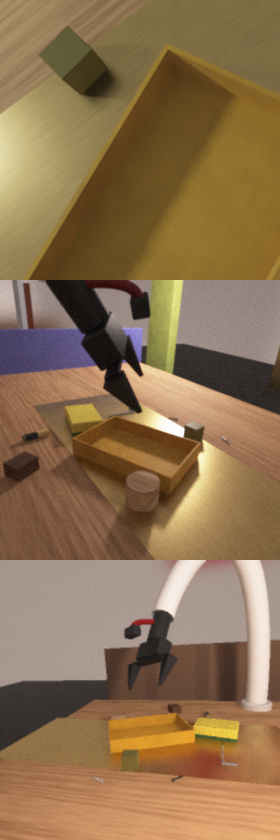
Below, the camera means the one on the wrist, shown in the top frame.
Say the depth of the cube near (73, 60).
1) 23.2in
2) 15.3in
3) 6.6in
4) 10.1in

4)

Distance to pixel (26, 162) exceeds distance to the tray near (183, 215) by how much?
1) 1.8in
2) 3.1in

1)

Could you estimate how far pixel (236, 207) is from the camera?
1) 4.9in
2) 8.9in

2)

